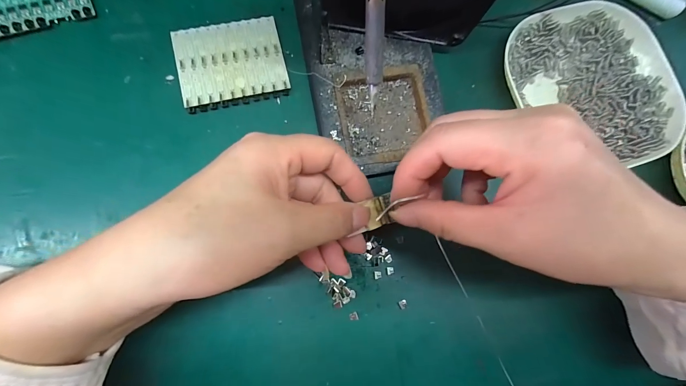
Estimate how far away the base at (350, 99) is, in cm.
23.3
